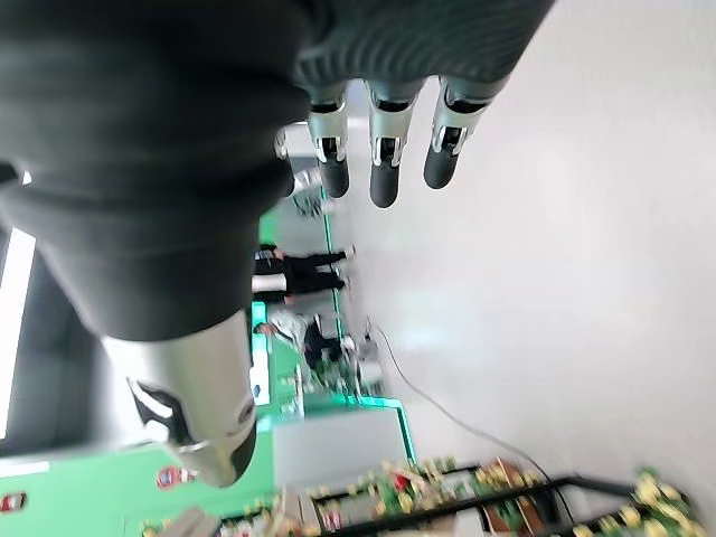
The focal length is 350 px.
3D dist the point at (x=642, y=508) to the point at (x=140, y=200): 96.1 cm
3D dist the point at (x=667, y=79) to the point at (x=577, y=375): 68.1 cm
3D dist the point at (x=187, y=416) to the point at (x=618, y=129): 99.3 cm
the point at (x=667, y=79) camera range: 64.8 cm
